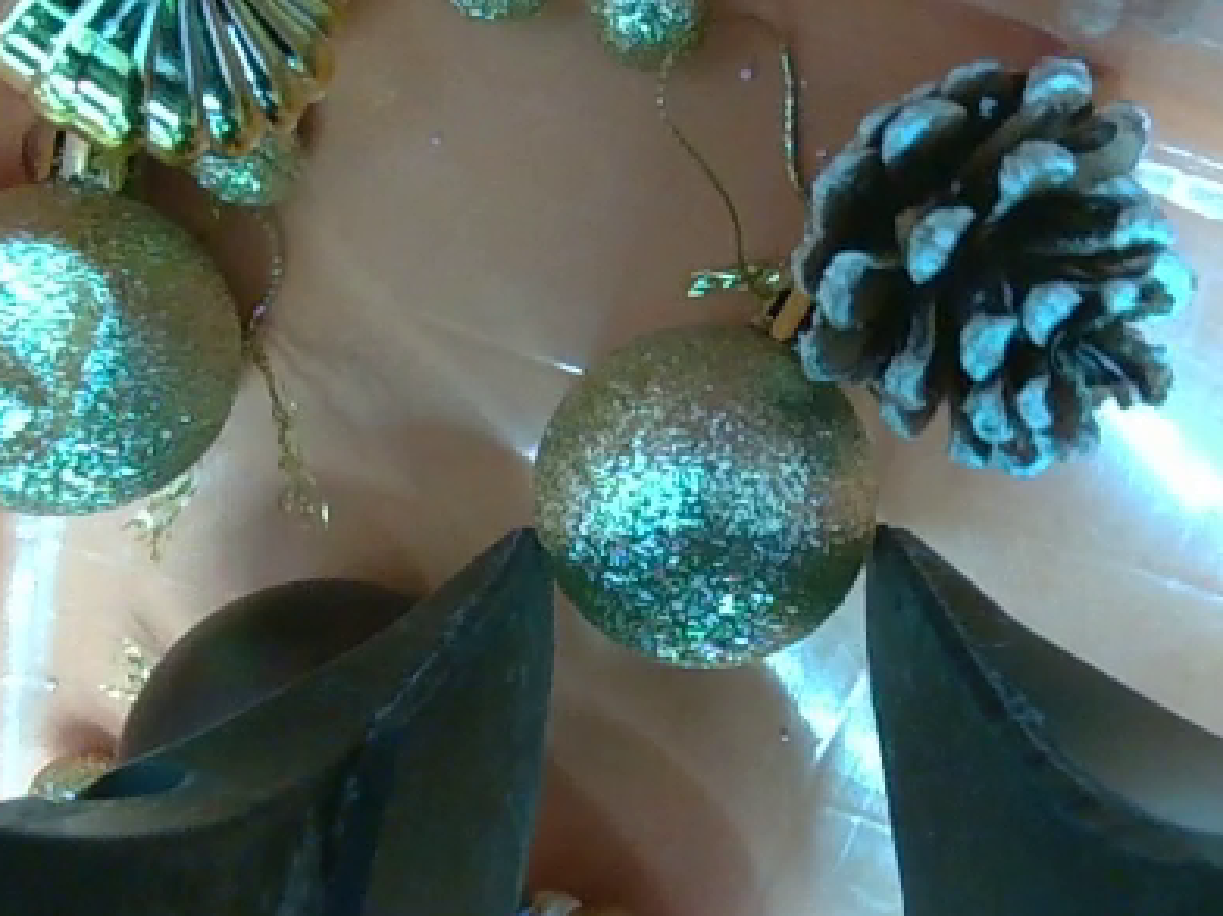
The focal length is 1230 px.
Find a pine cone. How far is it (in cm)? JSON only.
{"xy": [993, 264], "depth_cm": 11.5}
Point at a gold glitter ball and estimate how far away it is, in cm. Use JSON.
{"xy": [705, 495], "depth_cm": 13.2}
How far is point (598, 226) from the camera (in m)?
0.152
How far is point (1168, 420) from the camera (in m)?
0.152
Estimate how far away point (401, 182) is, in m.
0.153
